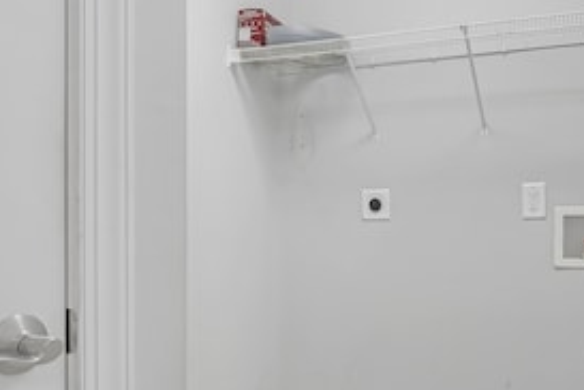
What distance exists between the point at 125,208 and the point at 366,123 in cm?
156

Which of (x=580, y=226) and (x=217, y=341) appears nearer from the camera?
(x=580, y=226)

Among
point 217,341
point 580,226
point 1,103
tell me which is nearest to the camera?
point 1,103

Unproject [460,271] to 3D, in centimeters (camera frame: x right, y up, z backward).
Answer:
(71, -32, -205)

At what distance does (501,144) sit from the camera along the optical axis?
1977mm

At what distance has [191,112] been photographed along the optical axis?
2.13 meters

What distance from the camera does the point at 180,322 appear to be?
3.26 feet

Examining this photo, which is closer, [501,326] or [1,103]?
[1,103]

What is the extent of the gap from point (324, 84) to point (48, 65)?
1.65 meters

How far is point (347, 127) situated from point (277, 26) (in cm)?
49

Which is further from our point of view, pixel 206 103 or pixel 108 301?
pixel 206 103

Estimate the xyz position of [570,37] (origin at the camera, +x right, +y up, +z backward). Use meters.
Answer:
(1.06, 0.61, -1.80)

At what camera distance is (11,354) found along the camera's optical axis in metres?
0.78

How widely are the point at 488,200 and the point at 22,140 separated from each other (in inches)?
64.5

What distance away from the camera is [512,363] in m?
1.92

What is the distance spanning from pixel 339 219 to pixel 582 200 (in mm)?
1063

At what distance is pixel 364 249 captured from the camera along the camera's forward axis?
2.30 m

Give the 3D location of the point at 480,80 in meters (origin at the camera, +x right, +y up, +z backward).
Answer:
(0.78, 0.48, -2.03)

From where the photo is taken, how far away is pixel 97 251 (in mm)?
872

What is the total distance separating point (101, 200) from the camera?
879mm

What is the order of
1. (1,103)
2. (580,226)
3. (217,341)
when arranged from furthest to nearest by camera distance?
1. (217,341)
2. (580,226)
3. (1,103)

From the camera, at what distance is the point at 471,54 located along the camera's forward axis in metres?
1.97

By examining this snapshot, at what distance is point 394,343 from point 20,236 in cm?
169
